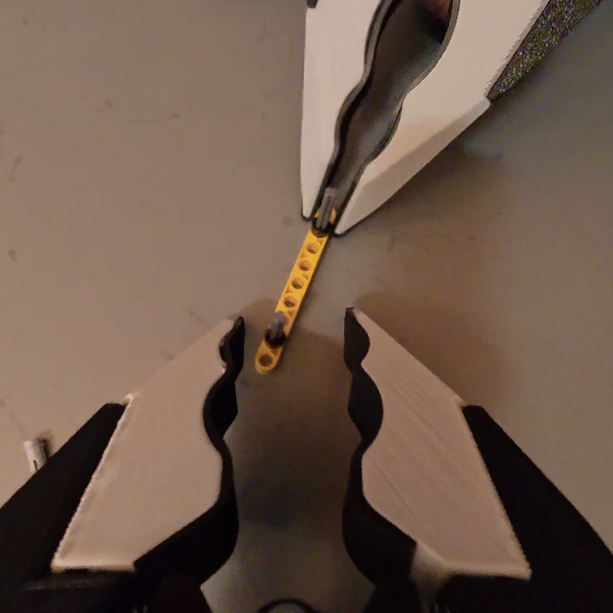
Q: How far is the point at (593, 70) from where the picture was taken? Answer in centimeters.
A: 23.9 centimeters
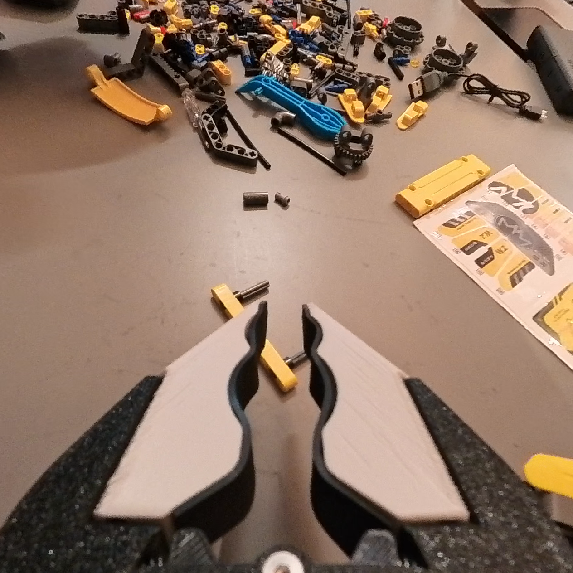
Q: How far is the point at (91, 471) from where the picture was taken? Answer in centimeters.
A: 6.6 centimeters
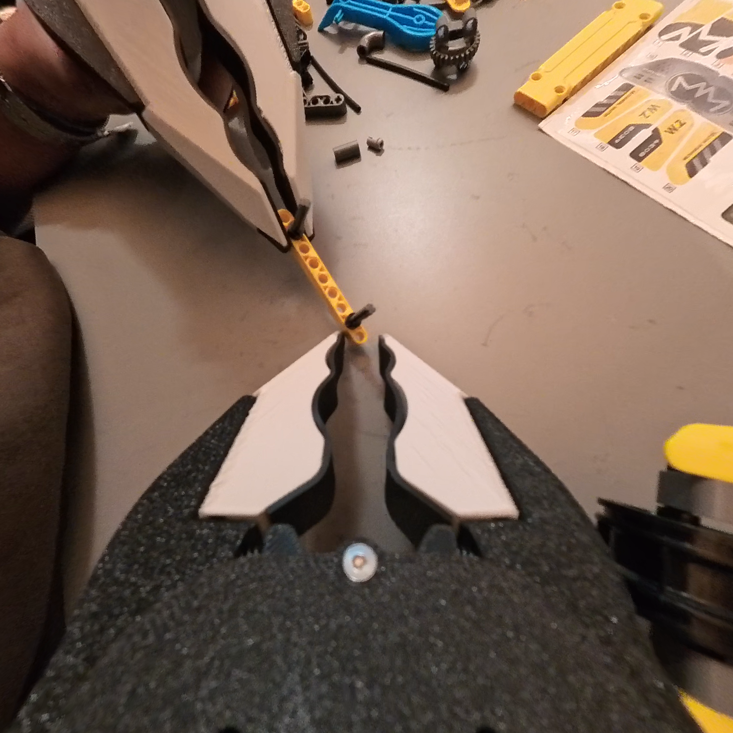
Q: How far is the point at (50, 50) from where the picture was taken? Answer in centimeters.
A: 14.4 centimeters
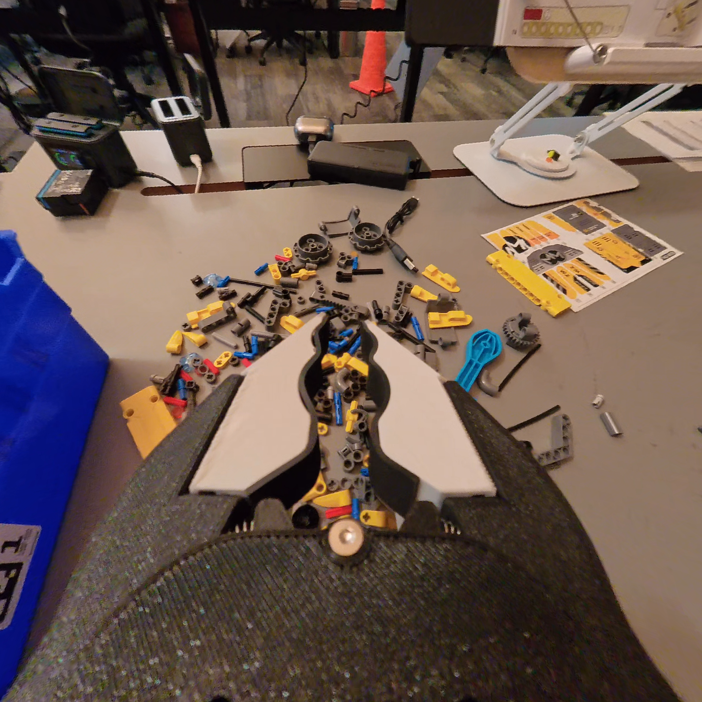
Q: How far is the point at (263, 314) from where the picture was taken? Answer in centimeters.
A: 25.9 centimeters
